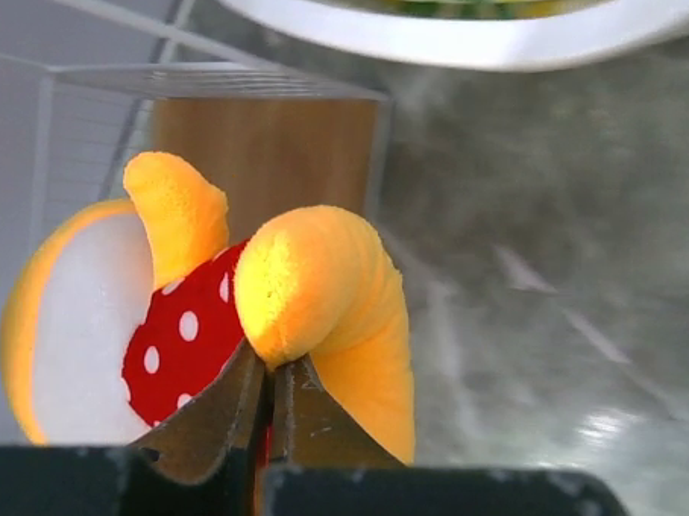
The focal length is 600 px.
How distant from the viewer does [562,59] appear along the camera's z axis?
14.6cm

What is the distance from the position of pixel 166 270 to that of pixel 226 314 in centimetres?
3.4

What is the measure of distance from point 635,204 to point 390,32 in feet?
0.355

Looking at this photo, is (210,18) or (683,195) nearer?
(683,195)

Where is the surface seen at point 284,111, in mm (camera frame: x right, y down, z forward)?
(-32, -76, 312)

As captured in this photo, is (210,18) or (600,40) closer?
(600,40)

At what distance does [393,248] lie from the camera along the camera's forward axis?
28.4 centimetres

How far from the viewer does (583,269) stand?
0.228 metres

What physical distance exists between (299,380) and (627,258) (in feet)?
0.513

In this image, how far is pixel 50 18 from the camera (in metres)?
0.385

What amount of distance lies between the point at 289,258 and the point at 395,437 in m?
0.062

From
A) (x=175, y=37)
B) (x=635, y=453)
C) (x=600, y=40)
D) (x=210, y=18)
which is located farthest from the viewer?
(x=210, y=18)

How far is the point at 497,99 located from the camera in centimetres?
25.1

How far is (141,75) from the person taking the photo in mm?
305

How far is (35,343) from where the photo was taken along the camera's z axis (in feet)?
0.616

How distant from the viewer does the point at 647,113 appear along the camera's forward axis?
8.46 inches

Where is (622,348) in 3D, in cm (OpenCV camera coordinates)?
(10.0, 3.3, 21.9)

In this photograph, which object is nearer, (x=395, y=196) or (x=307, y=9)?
(x=307, y=9)

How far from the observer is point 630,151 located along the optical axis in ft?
0.716

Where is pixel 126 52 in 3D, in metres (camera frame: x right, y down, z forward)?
(-0.162, -0.152, 0.433)

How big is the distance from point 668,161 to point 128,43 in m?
0.370

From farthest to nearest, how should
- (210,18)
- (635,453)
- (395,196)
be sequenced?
(210,18) → (395,196) → (635,453)

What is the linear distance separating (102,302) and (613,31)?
0.527 ft
